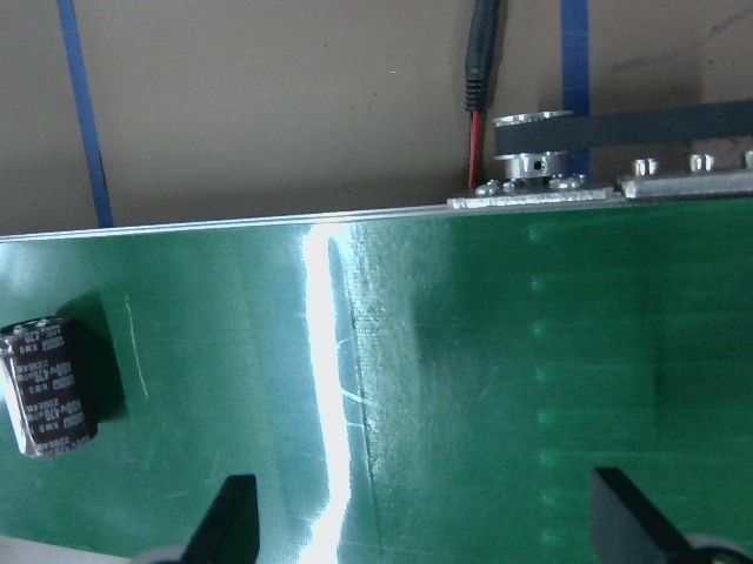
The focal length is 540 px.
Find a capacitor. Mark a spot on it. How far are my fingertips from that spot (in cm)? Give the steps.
Where the fingertips would meet: at (420, 482), depth ≈ 16.0 cm
Capacitor: at (48, 400), depth ≈ 21.8 cm
Forward = object depth - fingertip depth = 21.8 - 16.0 = 5.8 cm
Right of the fingertips ≈ -14.5 cm
Down from the fingertips ≈ -1.1 cm
Straight-line distance = √(forward² + right² + down²) = √(5.8² + (-14.5)² + (-1.1)²) = 15.7 cm
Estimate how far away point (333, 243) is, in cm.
18.8
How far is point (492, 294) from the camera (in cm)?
17.7
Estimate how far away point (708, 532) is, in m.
0.173
